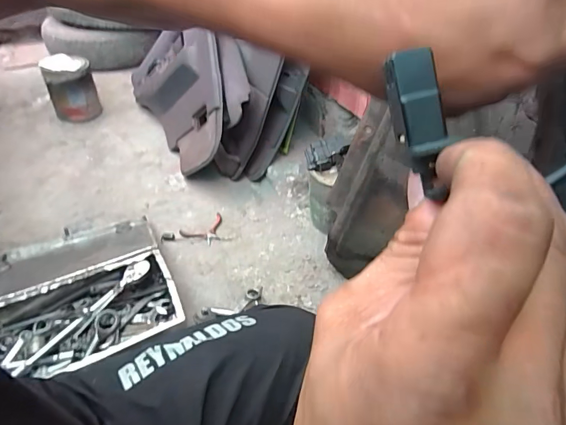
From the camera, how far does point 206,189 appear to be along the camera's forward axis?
1.307 m

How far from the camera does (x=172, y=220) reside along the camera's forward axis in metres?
1.214

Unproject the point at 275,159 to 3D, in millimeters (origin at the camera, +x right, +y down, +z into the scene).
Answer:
(-22, -168, 1238)

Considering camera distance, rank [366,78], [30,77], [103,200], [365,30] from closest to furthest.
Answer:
[365,30]
[366,78]
[103,200]
[30,77]

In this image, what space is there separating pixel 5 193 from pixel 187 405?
46.82 inches

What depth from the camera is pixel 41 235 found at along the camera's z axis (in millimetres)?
1162

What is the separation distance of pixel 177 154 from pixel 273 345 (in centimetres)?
106.1

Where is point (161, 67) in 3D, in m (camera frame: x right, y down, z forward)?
(-0.439, -0.531, 1.463)

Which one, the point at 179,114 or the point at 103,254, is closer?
the point at 103,254

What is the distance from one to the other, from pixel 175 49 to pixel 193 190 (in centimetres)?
52.5

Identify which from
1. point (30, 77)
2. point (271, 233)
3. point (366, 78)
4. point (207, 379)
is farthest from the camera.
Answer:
point (30, 77)

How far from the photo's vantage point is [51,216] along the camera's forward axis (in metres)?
1.288

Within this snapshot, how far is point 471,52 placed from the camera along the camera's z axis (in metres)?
0.141

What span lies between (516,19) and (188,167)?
1227 millimetres

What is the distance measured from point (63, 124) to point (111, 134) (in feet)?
0.820

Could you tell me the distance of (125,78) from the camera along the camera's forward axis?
6.263 feet

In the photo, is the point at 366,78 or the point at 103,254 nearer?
the point at 366,78

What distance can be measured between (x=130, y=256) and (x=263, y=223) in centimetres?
36.2

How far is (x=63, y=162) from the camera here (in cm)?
146.1

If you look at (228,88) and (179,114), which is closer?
(228,88)

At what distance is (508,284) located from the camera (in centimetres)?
7.6

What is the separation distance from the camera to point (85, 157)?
4.800ft

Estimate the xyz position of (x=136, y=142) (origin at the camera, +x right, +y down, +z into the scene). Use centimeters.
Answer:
(-53.4, -26.4, 151.5)
